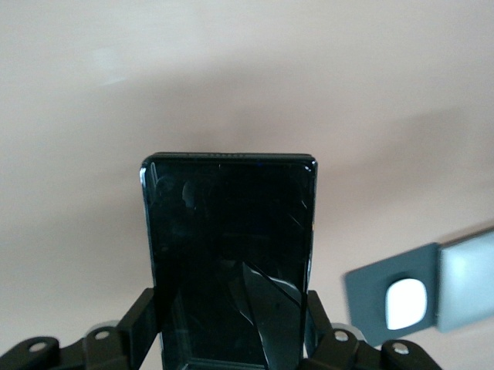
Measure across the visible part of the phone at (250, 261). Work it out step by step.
True size ≈ 6.9 cm
Endpoints: (151, 261), (309, 261)
Apparent size = 309 - 151 = 158 px
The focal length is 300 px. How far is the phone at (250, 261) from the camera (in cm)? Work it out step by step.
Depth = focal length * true size / apparent size = 300 * 6.9 / 158 = 13.1 cm
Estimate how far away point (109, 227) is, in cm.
35.6
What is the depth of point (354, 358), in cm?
9.9
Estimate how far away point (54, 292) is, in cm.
38.2
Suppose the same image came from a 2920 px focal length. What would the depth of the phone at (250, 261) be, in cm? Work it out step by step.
Depth = focal length * true size / apparent size = 2920 * 6.9 / 158 = 127.5 cm
